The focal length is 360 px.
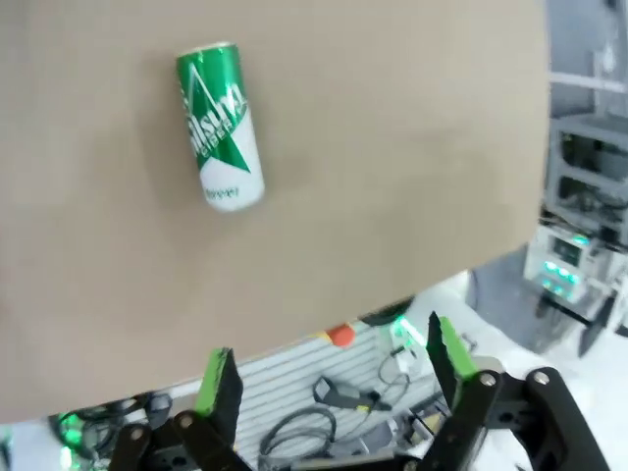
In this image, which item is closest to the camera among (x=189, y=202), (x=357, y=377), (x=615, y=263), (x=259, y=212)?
(x=189, y=202)

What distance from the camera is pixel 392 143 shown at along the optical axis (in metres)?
0.383

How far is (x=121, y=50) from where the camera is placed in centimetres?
23.6

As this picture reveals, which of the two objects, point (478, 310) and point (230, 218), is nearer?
point (230, 218)

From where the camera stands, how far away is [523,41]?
1.347 feet

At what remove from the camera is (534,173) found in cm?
52.0

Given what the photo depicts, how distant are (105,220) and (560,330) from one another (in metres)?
3.897

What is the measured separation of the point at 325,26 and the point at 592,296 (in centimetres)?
301.8

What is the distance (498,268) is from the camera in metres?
2.039

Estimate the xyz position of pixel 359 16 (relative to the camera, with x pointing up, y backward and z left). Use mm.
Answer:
(227, -309, -46)

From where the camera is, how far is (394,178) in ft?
1.314

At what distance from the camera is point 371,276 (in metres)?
0.442

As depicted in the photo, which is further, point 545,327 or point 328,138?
point 545,327

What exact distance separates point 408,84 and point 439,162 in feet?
0.355

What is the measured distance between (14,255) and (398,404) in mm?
862

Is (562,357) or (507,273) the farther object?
(562,357)

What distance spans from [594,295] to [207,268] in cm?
303.0

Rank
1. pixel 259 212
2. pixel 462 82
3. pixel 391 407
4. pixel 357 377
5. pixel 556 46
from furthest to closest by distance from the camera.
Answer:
pixel 556 46
pixel 391 407
pixel 357 377
pixel 462 82
pixel 259 212

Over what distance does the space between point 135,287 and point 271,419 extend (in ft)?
1.604

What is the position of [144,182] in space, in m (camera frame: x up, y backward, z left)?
(0.052, -0.290, 0.150)

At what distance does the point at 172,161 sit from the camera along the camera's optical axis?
0.963ft

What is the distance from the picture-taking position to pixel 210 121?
24.8 centimetres

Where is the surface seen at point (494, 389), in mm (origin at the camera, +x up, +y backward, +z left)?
(-43, -88, -52)
